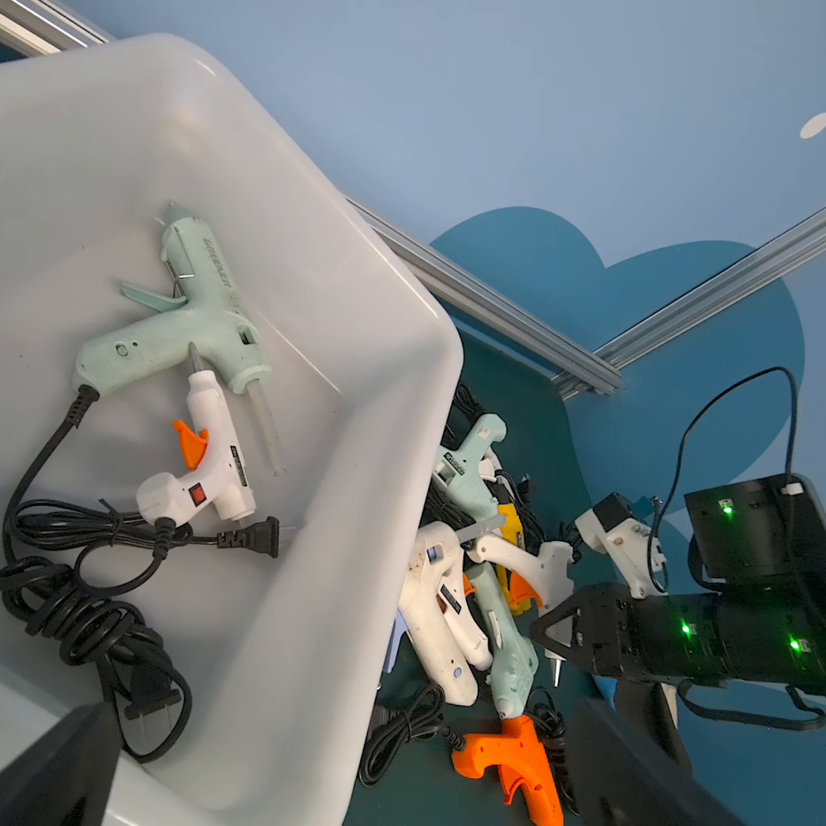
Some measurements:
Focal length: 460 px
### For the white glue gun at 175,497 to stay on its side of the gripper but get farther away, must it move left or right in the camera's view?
left

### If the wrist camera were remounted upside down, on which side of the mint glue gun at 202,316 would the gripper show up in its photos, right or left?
left

